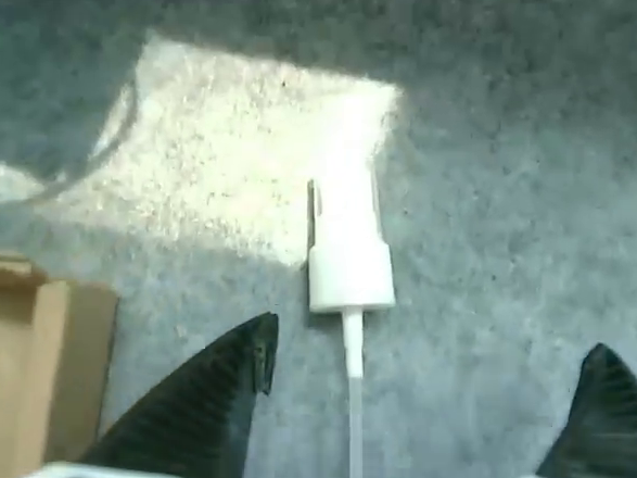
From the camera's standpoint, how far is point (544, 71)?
160mm

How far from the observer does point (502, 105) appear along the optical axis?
15.6 cm

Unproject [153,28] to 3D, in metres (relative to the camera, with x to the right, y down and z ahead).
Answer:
(-0.049, -0.063, 0.147)

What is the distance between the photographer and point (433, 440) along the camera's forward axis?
137mm

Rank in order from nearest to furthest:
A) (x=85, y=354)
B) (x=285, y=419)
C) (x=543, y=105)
(x=85, y=354), (x=285, y=419), (x=543, y=105)

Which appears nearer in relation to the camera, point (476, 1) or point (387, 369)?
point (387, 369)

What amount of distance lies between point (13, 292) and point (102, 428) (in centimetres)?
4.2

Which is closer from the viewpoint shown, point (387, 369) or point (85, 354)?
point (85, 354)

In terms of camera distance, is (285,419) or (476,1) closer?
(285,419)

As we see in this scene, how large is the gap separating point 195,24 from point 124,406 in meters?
0.112

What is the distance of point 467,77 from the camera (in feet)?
0.512

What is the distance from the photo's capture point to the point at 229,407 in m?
0.095

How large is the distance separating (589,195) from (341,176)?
7.9 cm

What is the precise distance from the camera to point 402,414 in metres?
0.137

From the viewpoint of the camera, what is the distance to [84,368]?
0.110 metres

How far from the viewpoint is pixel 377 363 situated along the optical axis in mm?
139

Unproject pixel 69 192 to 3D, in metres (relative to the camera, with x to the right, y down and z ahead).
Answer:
(-0.069, -0.013, 0.137)

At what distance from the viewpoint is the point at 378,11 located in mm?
156

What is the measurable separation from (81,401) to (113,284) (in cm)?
3.4

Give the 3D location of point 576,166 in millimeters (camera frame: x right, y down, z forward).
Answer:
(82, -23, 155)

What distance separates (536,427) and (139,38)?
162 millimetres

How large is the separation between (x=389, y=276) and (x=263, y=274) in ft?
0.117

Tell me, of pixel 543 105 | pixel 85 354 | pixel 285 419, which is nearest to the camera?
pixel 85 354
